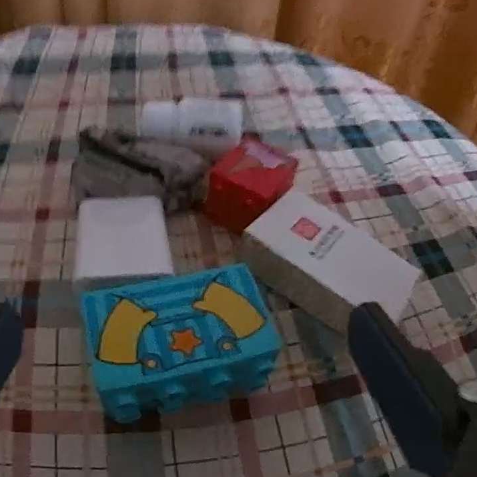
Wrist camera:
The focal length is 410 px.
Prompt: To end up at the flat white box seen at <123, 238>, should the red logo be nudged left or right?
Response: Left

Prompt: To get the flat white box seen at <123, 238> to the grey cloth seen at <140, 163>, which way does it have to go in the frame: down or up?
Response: Up

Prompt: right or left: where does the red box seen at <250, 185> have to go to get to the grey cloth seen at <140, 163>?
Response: Left

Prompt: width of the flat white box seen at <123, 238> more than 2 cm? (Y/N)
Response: Y

